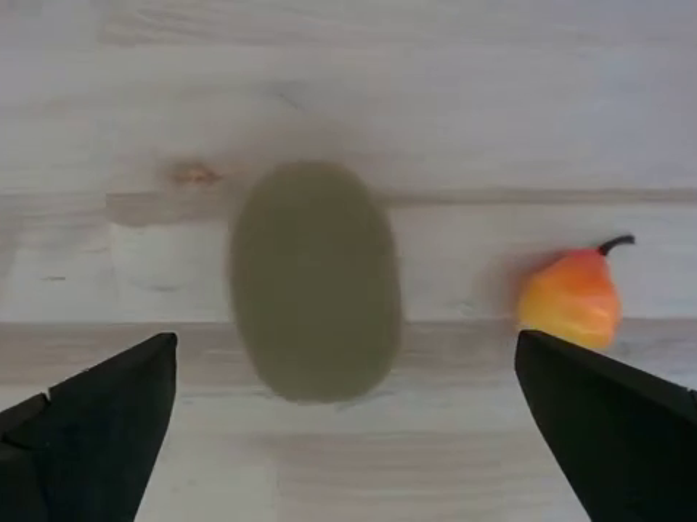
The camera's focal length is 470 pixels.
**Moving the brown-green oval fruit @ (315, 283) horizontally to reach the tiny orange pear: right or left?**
right

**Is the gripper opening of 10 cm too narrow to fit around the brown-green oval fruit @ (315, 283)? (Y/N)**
N.

